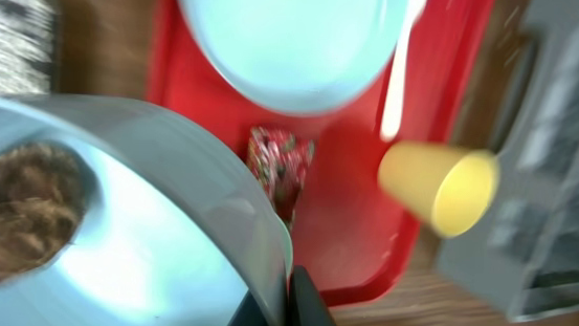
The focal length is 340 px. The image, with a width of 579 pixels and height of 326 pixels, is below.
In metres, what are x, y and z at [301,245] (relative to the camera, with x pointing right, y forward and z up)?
(0.011, 0.336, -0.081)

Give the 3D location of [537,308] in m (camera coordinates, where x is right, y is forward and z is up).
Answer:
(0.299, 0.408, -0.175)

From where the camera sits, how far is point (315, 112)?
27.5cm

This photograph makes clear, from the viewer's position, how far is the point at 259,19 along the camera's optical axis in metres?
0.25

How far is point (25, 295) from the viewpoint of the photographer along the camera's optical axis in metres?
0.13

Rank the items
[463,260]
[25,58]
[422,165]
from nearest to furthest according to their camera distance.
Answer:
[25,58], [422,165], [463,260]

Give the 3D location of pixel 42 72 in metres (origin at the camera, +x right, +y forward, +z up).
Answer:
(-0.150, 0.203, 0.055)

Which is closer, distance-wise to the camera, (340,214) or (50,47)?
(50,47)

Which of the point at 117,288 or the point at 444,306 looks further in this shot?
the point at 444,306

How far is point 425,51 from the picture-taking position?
1.086 feet

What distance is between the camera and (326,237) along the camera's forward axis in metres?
0.35

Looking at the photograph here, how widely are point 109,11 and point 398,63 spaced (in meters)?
0.24

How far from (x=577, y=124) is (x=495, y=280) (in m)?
0.19

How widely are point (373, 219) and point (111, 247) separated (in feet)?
0.93

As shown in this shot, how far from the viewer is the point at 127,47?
22.2cm

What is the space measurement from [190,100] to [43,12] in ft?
0.32

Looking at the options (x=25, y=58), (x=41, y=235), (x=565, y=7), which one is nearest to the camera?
(x=41, y=235)

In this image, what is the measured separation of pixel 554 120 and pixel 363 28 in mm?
239

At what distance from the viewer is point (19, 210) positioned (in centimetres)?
12.2

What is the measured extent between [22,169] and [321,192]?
0.24 metres

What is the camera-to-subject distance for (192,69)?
242 millimetres

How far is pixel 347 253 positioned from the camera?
0.37m

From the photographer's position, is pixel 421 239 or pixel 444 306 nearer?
pixel 421 239
